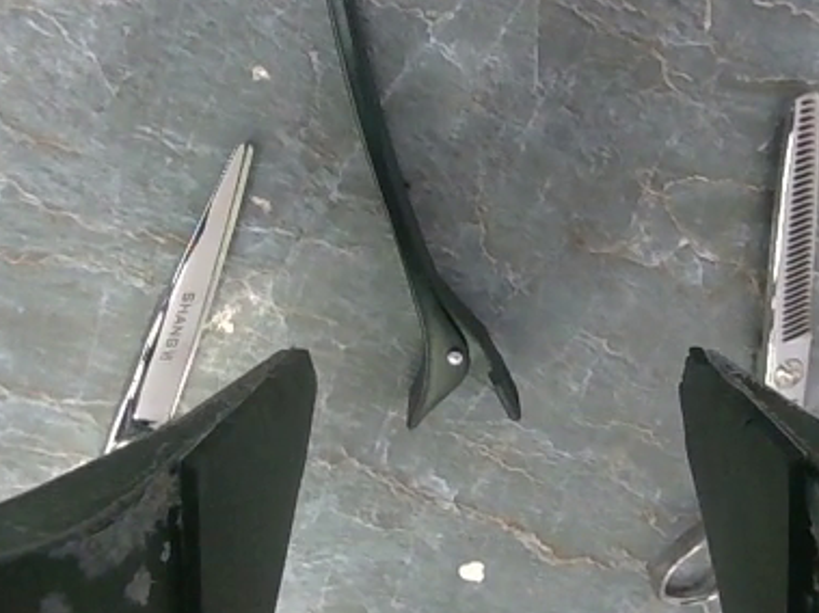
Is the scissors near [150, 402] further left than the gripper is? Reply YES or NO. YES.
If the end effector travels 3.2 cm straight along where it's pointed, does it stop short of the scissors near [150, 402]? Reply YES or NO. NO.
